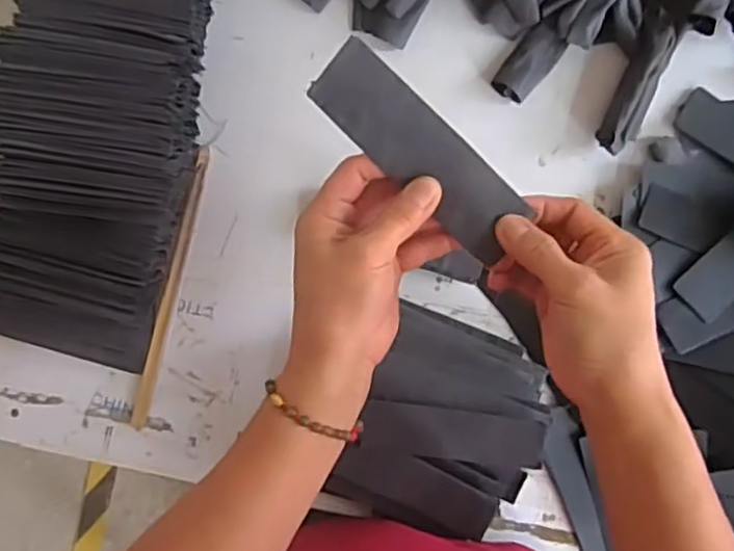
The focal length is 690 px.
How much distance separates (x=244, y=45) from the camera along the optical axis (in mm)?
678

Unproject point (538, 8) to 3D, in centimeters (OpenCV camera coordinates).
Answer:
(15.5, -24.2, 63.1)

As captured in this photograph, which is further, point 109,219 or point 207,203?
point 207,203

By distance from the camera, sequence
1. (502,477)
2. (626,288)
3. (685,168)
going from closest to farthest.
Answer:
(626,288) → (502,477) → (685,168)

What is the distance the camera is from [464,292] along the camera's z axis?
65.8 centimetres

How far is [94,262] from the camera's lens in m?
0.617

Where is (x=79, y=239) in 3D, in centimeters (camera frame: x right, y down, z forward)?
(-25.5, -3.2, 61.6)

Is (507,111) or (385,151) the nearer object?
(385,151)

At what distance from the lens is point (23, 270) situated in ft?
2.088

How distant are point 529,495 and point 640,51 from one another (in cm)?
42.1

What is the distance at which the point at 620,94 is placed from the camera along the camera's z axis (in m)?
0.639

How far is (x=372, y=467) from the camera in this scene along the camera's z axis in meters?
0.596

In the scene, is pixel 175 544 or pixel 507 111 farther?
pixel 507 111

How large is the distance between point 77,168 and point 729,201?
57.9cm

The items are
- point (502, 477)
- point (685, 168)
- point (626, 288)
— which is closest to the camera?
point (626, 288)

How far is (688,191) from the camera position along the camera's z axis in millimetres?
636

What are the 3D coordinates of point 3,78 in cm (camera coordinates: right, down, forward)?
(-30.7, -16.6, 58.6)

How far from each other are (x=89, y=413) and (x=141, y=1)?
37.9 centimetres

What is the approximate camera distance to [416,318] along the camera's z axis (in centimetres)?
63.7

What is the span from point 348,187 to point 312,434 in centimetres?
14.2

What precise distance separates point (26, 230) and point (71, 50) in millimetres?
164

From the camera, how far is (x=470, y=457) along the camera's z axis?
0.583 m

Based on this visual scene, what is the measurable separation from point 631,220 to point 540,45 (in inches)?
7.26
